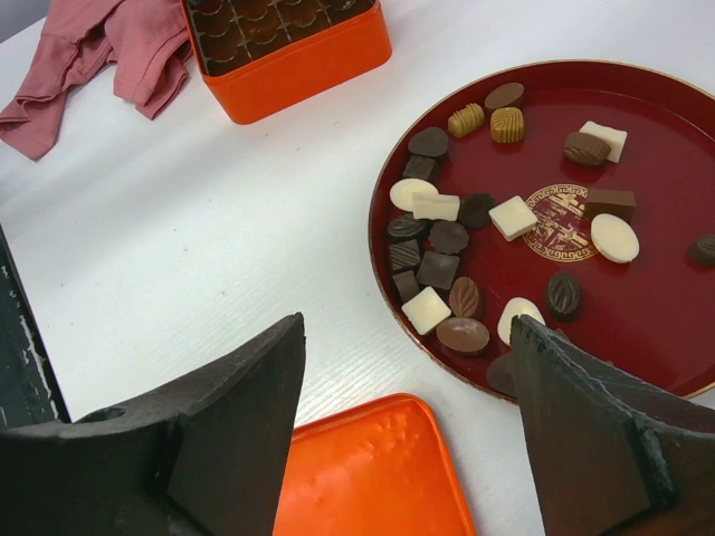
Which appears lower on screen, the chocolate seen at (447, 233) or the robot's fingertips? The robot's fingertips.
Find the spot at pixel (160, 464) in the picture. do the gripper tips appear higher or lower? Higher.
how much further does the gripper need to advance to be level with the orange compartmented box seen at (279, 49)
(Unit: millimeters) 377 mm.
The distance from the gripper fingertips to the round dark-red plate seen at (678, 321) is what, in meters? 0.253 m.
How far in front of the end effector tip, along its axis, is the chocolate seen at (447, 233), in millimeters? 170 mm.
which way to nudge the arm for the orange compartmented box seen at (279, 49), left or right Left.
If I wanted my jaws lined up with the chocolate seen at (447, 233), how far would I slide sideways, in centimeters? Right 2.9 cm.
